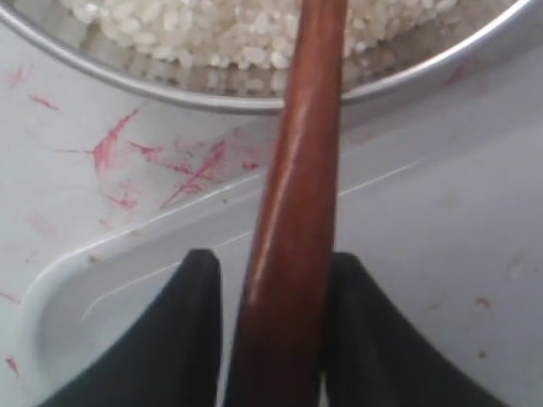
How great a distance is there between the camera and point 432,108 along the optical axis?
0.17m

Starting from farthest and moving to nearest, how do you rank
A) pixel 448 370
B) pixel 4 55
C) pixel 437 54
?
1. pixel 4 55
2. pixel 437 54
3. pixel 448 370

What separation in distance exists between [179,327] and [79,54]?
0.06 m

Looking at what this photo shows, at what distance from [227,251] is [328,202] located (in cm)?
8.3

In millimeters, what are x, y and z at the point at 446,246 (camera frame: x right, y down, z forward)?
(51, 12, 179)

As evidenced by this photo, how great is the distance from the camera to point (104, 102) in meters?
0.17

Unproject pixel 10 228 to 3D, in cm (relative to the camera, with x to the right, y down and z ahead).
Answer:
(-7.5, 0.7, 17.7)

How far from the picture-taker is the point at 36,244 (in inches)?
7.01

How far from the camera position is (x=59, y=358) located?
0.18 m

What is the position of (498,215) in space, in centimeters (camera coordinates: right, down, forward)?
(6.6, 0.3, 17.8)

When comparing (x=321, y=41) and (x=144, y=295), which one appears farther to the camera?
(x=144, y=295)

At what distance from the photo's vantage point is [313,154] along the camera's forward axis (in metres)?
0.10

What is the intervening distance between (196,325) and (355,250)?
0.09 m

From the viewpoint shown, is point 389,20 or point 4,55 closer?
point 389,20

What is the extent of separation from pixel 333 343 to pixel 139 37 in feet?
0.23

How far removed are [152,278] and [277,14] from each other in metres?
0.09

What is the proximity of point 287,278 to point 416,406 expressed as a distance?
1.25 inches

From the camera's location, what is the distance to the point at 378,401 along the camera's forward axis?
77 millimetres

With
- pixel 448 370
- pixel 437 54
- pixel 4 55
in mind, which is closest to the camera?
pixel 448 370

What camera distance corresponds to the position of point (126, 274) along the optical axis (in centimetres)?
18.0

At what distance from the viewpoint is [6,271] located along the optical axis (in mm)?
179

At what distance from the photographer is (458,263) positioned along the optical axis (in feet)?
0.59
